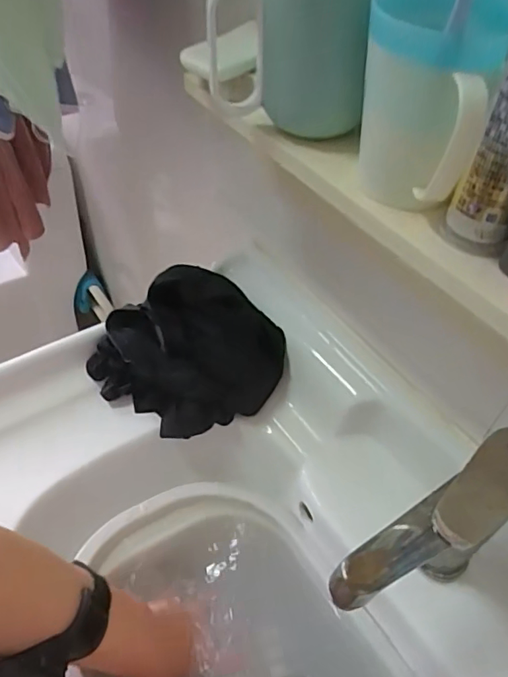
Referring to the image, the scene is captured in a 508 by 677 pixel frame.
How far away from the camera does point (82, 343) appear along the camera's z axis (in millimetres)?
586

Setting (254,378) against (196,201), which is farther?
(196,201)

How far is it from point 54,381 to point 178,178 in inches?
29.12

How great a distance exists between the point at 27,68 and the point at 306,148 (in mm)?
302

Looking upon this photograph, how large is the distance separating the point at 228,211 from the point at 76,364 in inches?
29.10

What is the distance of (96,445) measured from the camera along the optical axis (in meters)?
0.553

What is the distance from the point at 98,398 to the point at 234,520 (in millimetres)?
203

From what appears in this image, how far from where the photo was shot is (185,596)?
1.582 ft

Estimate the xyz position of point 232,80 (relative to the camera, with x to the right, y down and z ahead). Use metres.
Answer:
(-0.017, -0.201, 0.417)

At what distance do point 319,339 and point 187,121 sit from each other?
655 millimetres

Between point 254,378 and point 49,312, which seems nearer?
point 254,378

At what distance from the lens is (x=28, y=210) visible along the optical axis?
3.243 feet

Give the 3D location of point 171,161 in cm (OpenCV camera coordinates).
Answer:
(-18.0, -38.5, 115.5)

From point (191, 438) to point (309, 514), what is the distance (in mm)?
150

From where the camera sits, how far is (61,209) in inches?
48.78

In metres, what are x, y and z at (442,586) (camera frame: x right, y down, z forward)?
(0.168, 0.221, 0.459)

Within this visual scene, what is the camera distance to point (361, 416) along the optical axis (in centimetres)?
53.7

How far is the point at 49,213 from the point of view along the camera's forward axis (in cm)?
123.4

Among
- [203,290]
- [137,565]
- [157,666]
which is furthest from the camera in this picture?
[203,290]

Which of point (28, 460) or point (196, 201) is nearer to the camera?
point (28, 460)

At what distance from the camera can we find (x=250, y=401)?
567 millimetres

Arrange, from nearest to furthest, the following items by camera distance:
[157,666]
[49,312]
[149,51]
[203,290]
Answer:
[157,666], [203,290], [149,51], [49,312]

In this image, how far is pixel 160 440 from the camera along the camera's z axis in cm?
56.4
